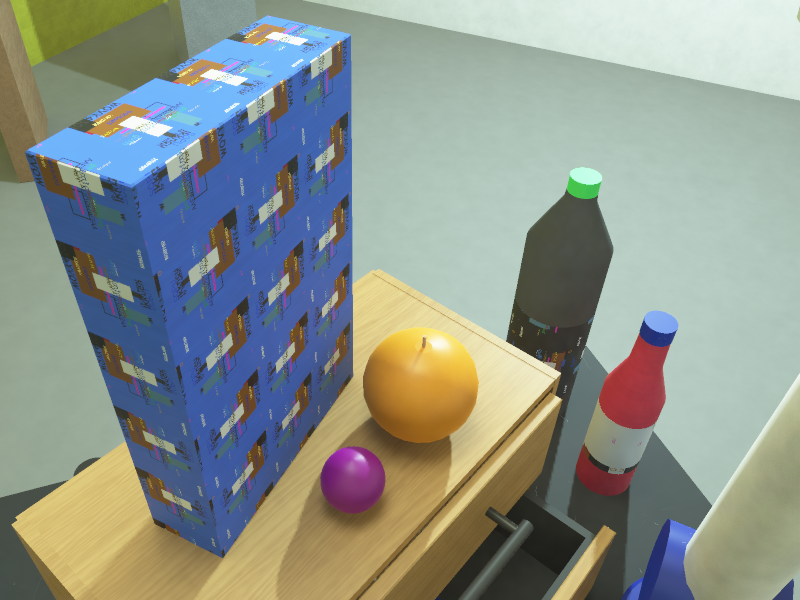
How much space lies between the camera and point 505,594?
0.673m

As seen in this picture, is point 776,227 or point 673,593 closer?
point 673,593

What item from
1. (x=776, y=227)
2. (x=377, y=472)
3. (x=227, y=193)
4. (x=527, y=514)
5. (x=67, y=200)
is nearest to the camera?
(x=67, y=200)

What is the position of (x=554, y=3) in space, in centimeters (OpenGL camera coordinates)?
(77.4, 148.6, -356.9)

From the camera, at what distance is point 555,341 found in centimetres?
75.7

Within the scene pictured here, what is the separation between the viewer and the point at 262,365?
41.5 cm

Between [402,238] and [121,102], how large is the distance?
2124 mm

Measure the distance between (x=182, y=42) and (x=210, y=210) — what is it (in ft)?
9.953

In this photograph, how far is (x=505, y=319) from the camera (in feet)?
7.046

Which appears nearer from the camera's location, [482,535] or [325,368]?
[325,368]

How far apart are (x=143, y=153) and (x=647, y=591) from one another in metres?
0.518

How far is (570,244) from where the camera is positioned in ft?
2.254

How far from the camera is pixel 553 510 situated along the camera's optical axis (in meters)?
0.650

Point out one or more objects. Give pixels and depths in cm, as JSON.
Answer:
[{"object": "ball", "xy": [352, 479], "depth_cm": 45.2}]

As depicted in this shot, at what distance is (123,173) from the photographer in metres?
0.274

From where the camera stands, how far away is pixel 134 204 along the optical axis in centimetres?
27.3

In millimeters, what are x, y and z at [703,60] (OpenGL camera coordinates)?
(1469, 1159, -3446)

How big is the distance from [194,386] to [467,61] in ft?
11.391
